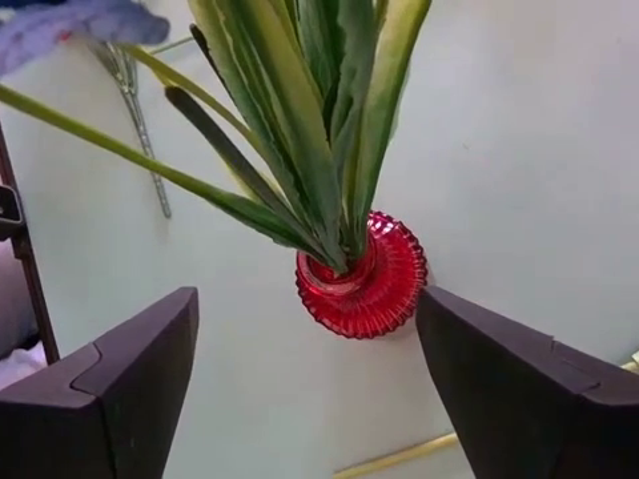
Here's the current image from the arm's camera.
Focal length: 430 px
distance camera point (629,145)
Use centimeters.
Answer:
25.6 centimetres
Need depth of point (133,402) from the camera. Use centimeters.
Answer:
6.4 centimetres
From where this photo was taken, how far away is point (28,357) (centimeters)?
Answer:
60.3 centimetres
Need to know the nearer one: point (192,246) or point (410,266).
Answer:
Point (410,266)
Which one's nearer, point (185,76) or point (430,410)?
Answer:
Point (430,410)
